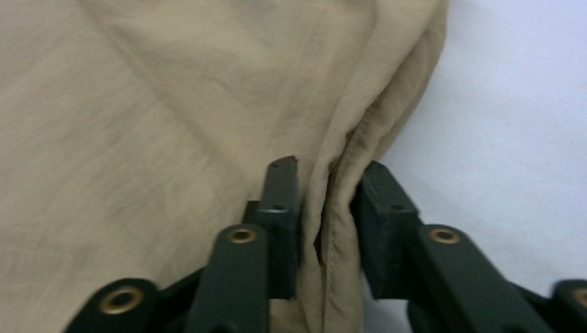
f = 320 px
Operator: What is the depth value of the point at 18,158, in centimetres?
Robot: 11.4 centimetres
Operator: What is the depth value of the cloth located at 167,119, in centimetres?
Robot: 11.8 centimetres
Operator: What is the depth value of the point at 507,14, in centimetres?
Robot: 15.4 centimetres
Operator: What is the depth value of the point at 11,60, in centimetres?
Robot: 15.4 centimetres
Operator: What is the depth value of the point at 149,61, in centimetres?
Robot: 13.7 centimetres
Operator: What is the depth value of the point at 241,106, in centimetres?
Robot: 11.9 centimetres
